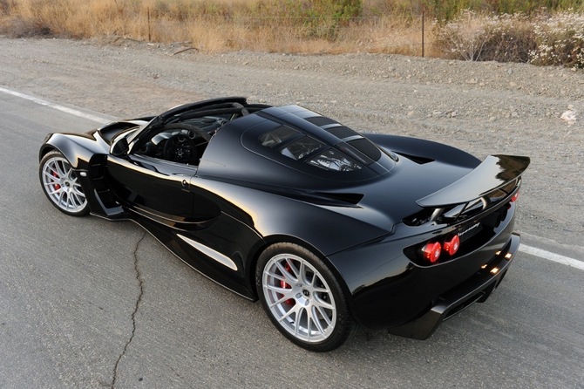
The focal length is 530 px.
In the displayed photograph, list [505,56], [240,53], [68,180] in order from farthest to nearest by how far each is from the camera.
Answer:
[240,53] → [505,56] → [68,180]

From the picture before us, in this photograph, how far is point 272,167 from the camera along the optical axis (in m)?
3.45

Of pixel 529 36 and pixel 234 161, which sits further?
pixel 529 36

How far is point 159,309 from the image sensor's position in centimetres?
361

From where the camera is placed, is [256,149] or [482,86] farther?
[482,86]

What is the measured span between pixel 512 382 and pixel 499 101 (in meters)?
6.88

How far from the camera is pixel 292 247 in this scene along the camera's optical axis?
303 cm

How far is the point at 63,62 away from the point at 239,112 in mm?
10538

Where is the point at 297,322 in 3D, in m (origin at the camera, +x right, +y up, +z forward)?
(0.03, -0.78, 3.22)

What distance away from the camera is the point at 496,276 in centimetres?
317

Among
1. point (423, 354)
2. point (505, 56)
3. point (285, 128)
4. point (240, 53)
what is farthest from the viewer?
point (240, 53)

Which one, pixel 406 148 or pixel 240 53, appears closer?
pixel 406 148

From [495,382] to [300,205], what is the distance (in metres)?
1.48

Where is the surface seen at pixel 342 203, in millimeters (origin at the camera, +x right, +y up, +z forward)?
(300, -55, 3148)

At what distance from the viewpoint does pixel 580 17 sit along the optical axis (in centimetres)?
1074

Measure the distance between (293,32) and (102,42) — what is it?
5.69 m

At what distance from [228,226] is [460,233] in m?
1.46

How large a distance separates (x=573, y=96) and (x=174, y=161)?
300 inches

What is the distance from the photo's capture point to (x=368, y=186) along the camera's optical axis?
11.0 feet

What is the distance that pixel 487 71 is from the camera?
34.4 feet

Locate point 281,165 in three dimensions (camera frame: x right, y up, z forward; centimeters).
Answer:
(-7, 19, 345)

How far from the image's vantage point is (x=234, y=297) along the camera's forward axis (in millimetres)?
3734

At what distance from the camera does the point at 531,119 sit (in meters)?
8.00
